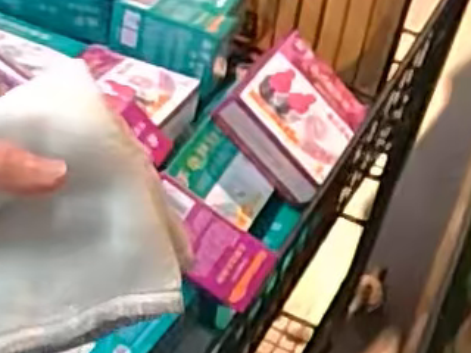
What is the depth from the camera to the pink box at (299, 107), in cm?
75.7
